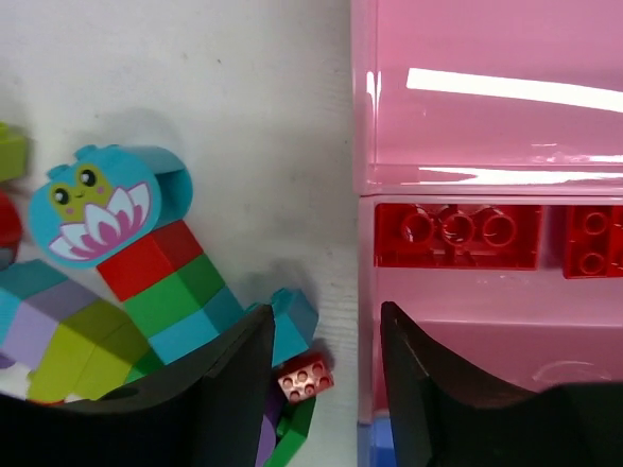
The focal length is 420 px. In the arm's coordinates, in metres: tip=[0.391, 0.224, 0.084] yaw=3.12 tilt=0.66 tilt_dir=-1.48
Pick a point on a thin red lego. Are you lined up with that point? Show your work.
Thin red lego: pixel (617, 241)
Going straight down, the gripper lands at: (340, 272)
Gap right in the image ≈ 0.112 m
Gap up in the image ≈ 0.021 m
Image right, in the arm's axes = (cos(yaw), sin(yaw)) = (cos(3.12), sin(3.12)) = (-1.000, 0.022)
Image up, in the arm's axes = (-sin(yaw), cos(yaw)) = (-0.022, -1.000)
Move = gap right × image right + gap up × image up = 0.112 × (-1.000, 0.022) + 0.021 × (-0.022, -1.000) = (-0.112, -0.019) m
Goal = tip + move = (0.391, 0.224) + (-0.112, -0.019) = (0.279, 0.205) m
Distance to move = √((-0.112)² + (-0.019)²) = 0.114 m
Lined up (within 0.02 m)? 0.114 ≥ 0.02, so no
